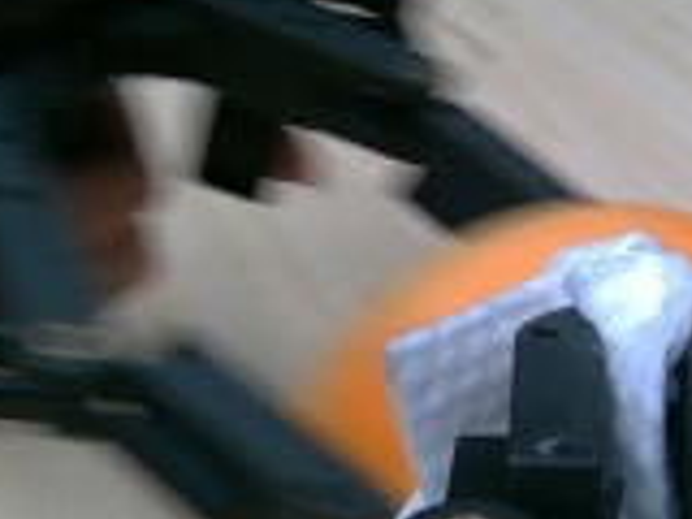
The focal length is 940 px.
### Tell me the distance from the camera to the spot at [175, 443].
roughly 5.2 inches

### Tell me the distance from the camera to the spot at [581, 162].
roughly 13.3 inches

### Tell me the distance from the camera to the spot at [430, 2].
roughly 17.5 inches

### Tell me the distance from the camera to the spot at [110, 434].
roughly 5.3 inches

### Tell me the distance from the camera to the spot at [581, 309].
roughly 4.0 inches

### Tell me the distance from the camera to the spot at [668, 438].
roughly 3.4 inches

